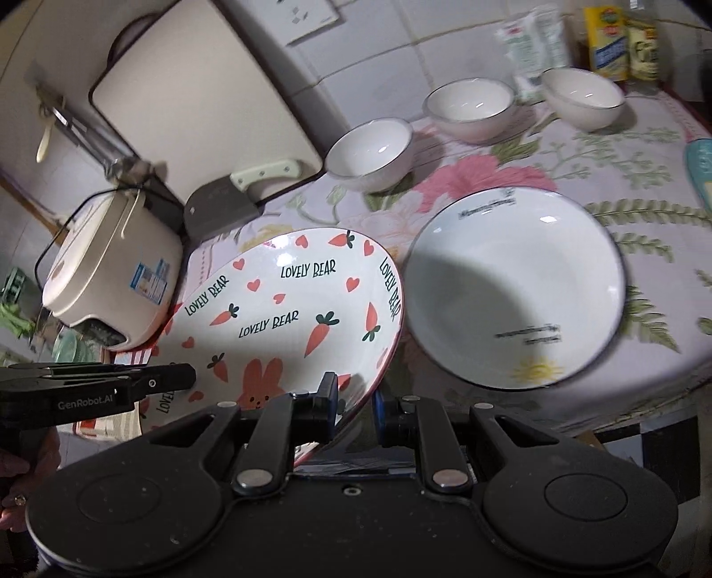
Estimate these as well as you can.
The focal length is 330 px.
Which is closer: the spot at pixel (472, 157), the spot at pixel (197, 568)?
spot at pixel (197, 568)

What's the depth to the spot at pixel (416, 157)? Give it in mm.
414

Estimate the camera's range to the spot at pixel (432, 225). Give it in mm.
314

Which has more distance from the camera: the spot at pixel (183, 381) or the spot at pixel (418, 222)?
spot at pixel (418, 222)

